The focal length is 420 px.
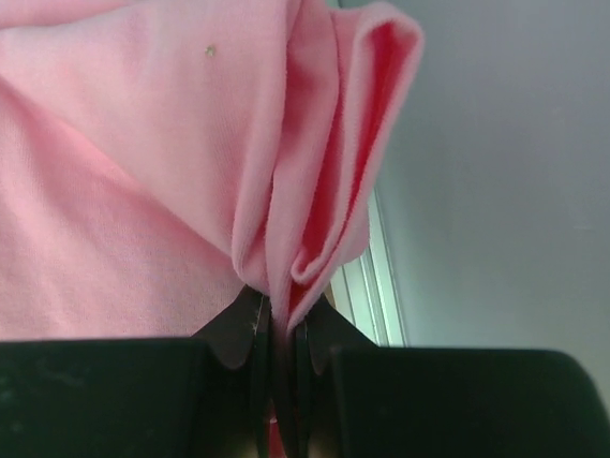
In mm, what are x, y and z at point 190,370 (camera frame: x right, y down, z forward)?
(-11, 13, 39)

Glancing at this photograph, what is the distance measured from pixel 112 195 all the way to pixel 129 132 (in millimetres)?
32

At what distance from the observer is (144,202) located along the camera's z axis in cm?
18.1

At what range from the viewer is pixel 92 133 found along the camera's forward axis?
0.556 feet

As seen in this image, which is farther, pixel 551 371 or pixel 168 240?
pixel 168 240

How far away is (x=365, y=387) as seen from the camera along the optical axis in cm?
3.6

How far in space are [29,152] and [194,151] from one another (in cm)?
7.5

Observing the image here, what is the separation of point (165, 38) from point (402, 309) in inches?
7.33

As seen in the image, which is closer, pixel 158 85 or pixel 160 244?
pixel 158 85

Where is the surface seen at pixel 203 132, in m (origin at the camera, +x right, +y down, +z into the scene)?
(-0.038, -0.036, 0.157)

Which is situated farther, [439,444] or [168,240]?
[168,240]

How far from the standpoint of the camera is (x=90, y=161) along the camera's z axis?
0.180 metres

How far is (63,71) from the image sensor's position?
15.9 cm

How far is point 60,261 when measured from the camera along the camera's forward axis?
0.175 meters

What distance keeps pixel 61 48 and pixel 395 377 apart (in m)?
0.179

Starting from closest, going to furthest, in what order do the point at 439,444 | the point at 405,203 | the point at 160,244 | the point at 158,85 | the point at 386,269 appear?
the point at 439,444 → the point at 158,85 → the point at 160,244 → the point at 405,203 → the point at 386,269

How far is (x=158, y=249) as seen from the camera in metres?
0.180

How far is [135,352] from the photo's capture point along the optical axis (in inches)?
1.34

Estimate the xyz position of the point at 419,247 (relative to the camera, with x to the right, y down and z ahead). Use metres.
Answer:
(0.060, 0.009, 0.220)

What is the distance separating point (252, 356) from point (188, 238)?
0.116 m

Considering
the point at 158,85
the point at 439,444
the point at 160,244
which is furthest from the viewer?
the point at 160,244

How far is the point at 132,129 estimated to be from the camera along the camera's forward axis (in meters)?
0.165

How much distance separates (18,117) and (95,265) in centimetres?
7.0
